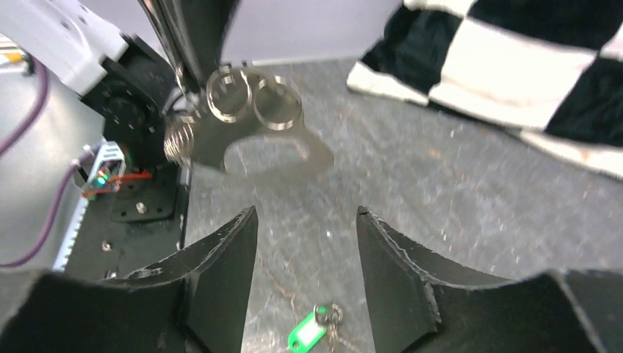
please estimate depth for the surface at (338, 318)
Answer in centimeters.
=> 30.0
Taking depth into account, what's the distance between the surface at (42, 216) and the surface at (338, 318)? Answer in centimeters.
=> 35.6
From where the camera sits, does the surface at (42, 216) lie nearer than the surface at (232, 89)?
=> no
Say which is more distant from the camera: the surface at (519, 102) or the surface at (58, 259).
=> surface at (519, 102)
